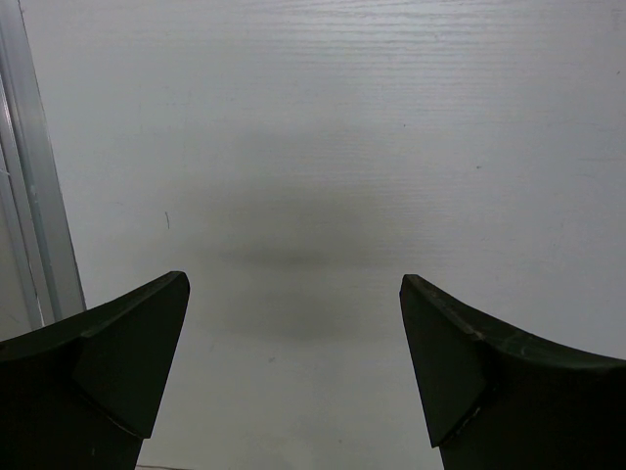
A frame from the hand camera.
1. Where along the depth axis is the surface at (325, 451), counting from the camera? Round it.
0.35 m.
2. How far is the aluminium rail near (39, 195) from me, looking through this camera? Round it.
0.30 m.
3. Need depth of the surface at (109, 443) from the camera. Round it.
0.09 m.
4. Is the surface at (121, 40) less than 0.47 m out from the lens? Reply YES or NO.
YES.
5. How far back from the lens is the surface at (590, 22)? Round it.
0.23 m.
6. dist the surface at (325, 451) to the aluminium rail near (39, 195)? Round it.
0.33 m.
